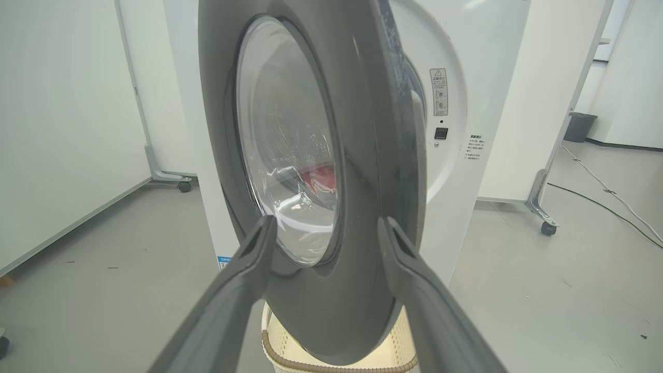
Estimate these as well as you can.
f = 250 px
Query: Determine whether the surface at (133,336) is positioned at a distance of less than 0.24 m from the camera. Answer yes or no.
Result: no
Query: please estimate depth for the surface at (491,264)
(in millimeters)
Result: 843 mm or so.
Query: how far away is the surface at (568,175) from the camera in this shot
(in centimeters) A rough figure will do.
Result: Its depth is about 163 cm.
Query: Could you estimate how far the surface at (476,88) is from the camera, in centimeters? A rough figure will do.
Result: Depth: 41 cm.
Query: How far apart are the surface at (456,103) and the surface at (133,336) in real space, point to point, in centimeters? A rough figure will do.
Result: Just about 83 cm.
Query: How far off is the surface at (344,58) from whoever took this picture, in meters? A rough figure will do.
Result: It's roughly 0.11 m from the lens.
